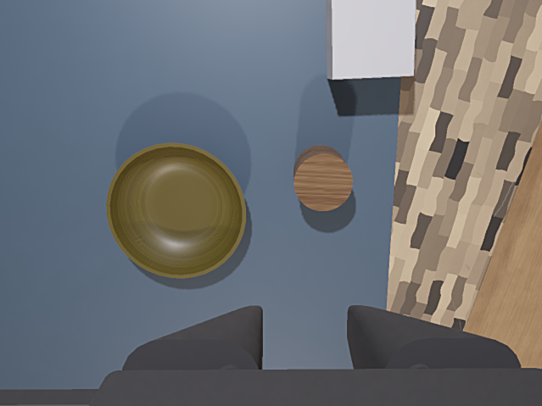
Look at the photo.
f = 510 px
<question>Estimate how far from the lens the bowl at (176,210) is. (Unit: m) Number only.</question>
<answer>0.421</answer>
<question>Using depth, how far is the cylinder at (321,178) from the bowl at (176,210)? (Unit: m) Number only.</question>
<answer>0.128</answer>
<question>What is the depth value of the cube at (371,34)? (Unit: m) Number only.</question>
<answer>0.335</answer>
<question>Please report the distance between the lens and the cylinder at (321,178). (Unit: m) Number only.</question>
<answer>0.369</answer>
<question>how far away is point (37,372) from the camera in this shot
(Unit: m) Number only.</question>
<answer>0.468</answer>
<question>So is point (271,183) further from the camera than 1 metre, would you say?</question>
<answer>no</answer>
